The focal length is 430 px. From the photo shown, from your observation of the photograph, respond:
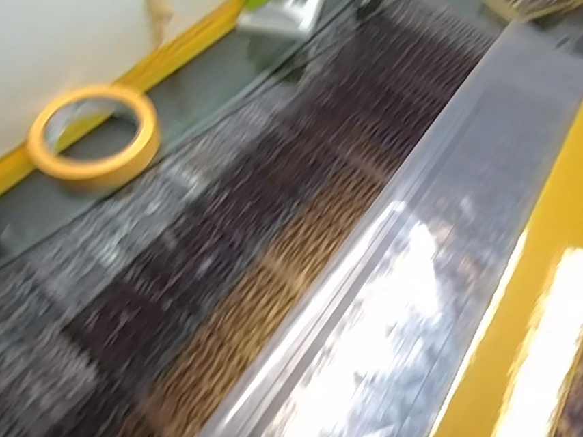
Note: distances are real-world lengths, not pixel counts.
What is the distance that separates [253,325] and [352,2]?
40.1 centimetres

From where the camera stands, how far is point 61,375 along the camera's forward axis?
0.264 meters

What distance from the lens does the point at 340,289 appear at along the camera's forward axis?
0.971ft

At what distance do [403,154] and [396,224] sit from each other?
0.261 feet

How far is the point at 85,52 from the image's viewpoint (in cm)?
38.2

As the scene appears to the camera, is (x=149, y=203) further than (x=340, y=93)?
No

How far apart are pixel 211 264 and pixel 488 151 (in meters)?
0.253

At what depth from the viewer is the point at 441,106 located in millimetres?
403

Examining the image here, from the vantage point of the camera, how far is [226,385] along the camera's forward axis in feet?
0.859

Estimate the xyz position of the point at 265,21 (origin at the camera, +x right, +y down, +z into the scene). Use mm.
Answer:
(-27, -207, 447)

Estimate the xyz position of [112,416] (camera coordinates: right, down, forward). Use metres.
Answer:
(-0.106, 0.117, 0.252)

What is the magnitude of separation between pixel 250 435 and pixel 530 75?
1.337 feet

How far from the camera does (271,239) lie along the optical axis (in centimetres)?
31.9

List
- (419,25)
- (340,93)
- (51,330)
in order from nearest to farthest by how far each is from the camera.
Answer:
(51,330)
(340,93)
(419,25)

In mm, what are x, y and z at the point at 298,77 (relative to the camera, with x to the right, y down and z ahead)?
(7, -139, 420)

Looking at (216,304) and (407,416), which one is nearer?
(407,416)

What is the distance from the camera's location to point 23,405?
0.831 feet

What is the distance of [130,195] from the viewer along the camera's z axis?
340 mm

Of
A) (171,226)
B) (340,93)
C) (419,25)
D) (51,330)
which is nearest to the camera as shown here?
(51,330)

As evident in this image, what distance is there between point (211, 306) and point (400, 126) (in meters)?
0.229

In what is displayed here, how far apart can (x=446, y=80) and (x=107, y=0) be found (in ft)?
1.052

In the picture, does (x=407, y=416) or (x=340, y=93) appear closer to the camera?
(x=407, y=416)

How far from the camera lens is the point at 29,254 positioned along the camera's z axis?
30.9 centimetres
